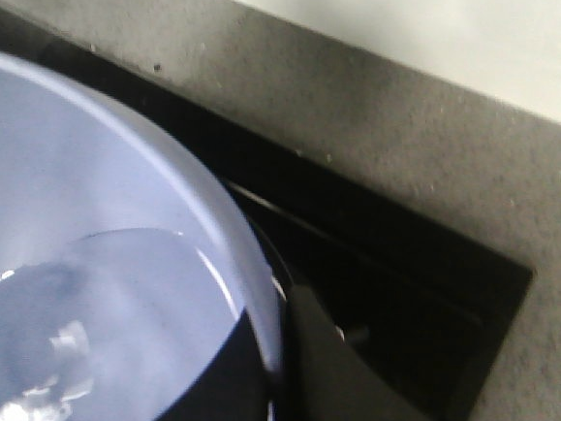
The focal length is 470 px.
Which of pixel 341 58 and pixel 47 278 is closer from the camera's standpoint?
pixel 47 278

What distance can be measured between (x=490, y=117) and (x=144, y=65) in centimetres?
30.0

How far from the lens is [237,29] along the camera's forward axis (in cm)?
42.6

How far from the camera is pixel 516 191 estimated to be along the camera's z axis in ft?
1.091

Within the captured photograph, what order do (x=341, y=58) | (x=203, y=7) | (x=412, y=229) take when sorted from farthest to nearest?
(x=203, y=7) → (x=341, y=58) → (x=412, y=229)

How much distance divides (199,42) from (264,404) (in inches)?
16.23

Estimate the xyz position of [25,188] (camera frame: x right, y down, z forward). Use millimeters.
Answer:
(-77, -7, 145)

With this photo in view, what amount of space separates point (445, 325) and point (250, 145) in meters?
0.194

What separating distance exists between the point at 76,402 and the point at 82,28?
0.416 meters

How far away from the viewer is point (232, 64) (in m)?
0.418

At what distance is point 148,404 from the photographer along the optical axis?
0.485 feet

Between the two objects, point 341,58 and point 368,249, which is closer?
point 368,249

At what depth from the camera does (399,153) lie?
0.358 m

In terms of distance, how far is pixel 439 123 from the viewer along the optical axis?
36.0 centimetres

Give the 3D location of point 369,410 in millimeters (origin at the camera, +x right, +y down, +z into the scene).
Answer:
(12, 28, 67)

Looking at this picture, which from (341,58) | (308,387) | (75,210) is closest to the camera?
(308,387)

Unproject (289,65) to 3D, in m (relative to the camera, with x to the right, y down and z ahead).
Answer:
(0.008, -0.125, 0.405)

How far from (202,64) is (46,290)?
1.019ft

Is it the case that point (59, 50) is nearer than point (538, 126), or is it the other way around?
point (538, 126)

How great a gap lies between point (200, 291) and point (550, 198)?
279 millimetres

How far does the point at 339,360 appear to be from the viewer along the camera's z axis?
0.269ft

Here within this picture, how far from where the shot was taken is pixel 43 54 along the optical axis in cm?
46.0

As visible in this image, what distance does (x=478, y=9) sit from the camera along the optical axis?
0.936ft
